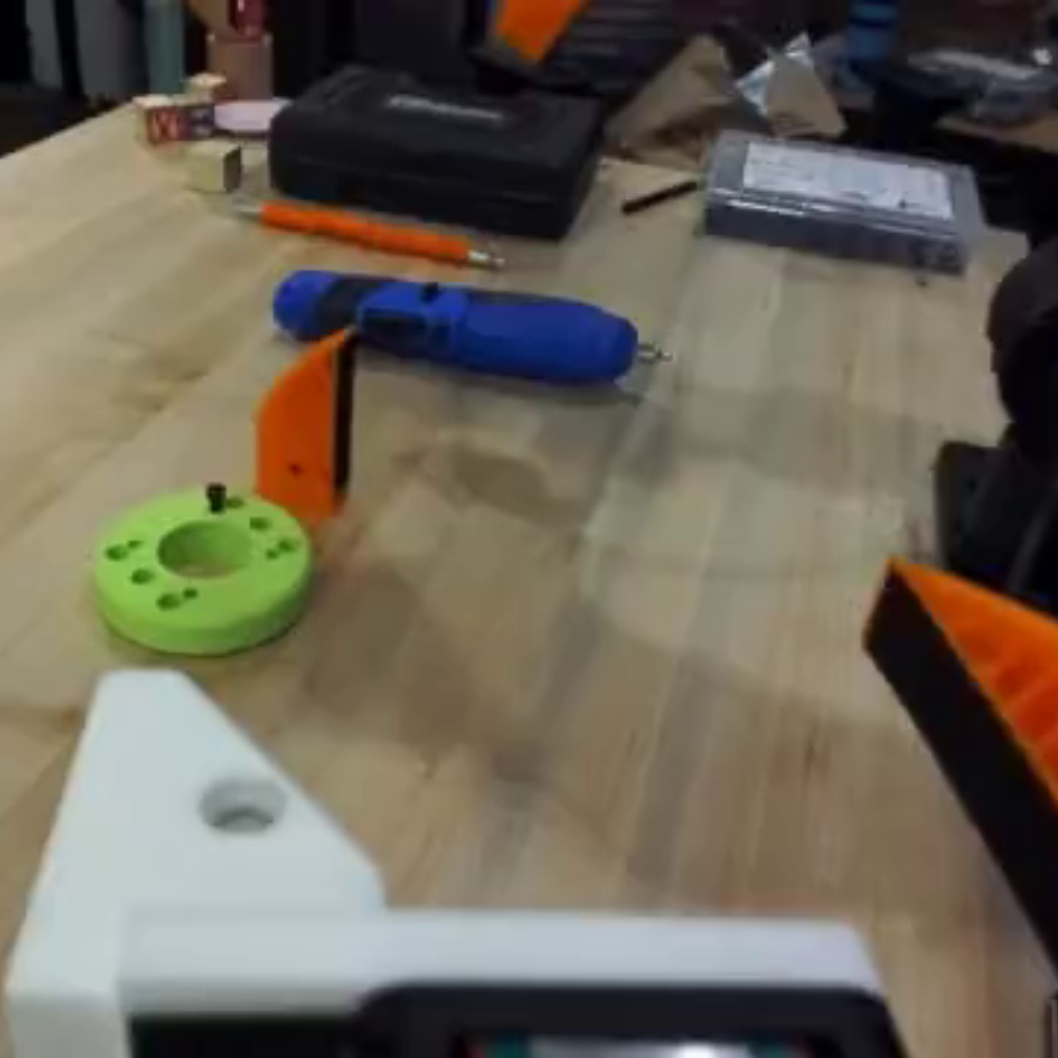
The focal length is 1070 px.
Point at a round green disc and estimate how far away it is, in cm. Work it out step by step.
Location: (204, 571)
Edges: (95, 573), (310, 573)
Size in pixels = 310 - 95 = 215 px
Physical size ~ 8.5 cm
Distance = focal length * physical size / size in pixels = 1070 * 8.5 / 215 = 42.3 cm
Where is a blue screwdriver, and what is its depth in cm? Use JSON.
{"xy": [545, 339], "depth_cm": 57.8}
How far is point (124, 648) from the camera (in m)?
0.42
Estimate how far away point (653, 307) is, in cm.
70.0
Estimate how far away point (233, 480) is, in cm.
51.3
